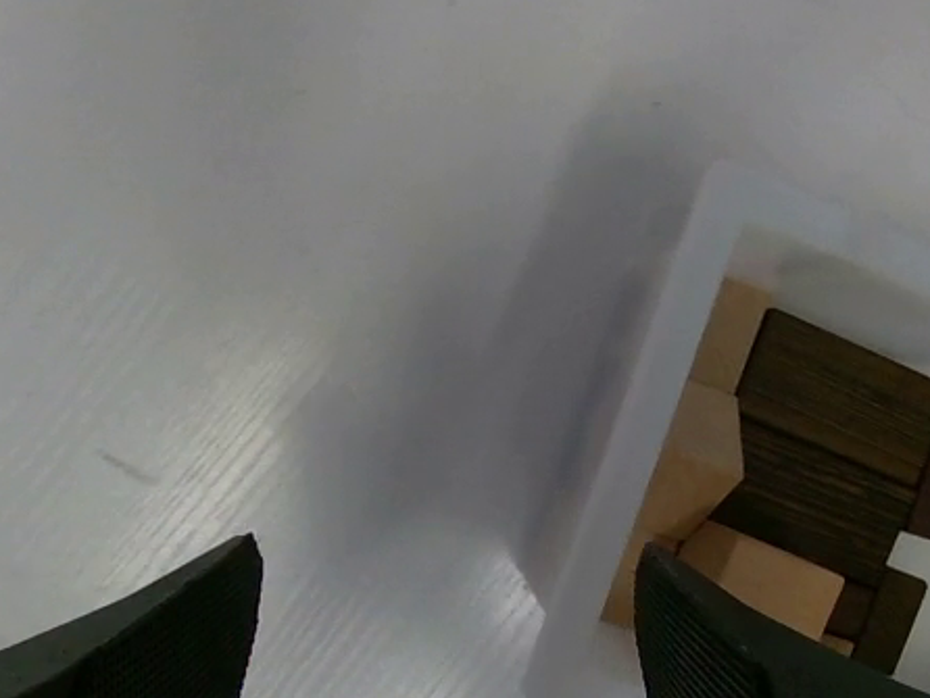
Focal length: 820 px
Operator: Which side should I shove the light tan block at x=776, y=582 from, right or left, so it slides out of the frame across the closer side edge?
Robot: Left
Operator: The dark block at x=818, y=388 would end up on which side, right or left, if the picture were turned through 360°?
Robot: Right
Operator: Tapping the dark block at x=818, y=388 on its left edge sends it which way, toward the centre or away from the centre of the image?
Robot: Away from the centre
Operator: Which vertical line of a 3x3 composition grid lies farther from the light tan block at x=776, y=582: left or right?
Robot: Left
